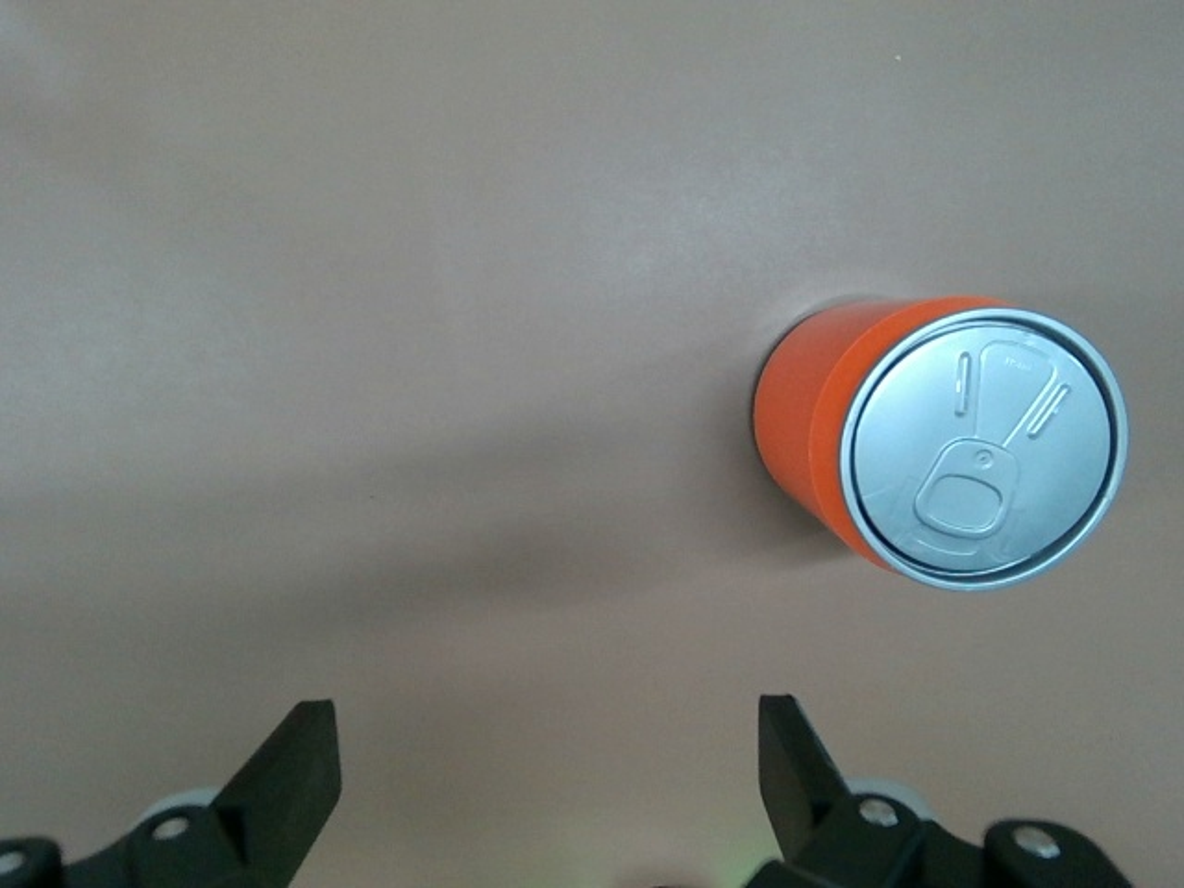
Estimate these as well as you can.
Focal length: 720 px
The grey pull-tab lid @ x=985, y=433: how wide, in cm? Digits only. 16.3
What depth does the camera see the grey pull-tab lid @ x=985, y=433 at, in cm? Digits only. 40.7
